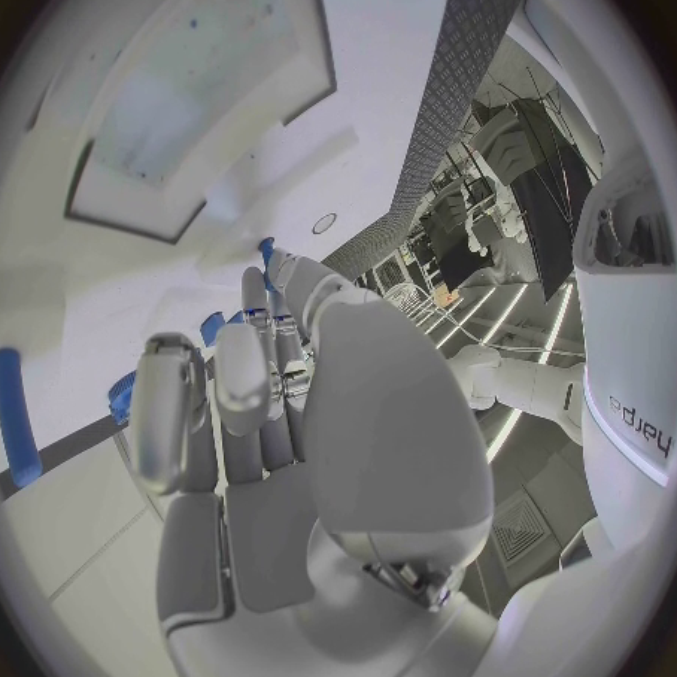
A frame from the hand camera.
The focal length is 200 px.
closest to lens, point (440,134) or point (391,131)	point (391,131)
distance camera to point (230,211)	79 mm
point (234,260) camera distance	116 mm
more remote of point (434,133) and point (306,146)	point (434,133)
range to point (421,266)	2923 mm
